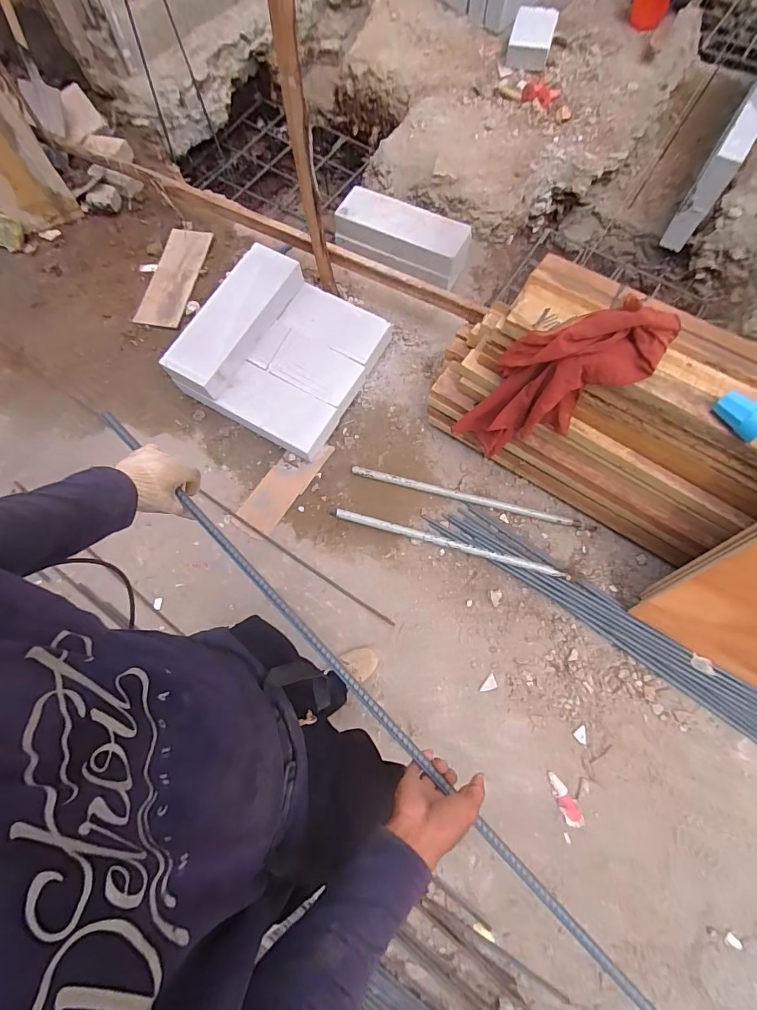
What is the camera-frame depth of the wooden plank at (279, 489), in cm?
155.6
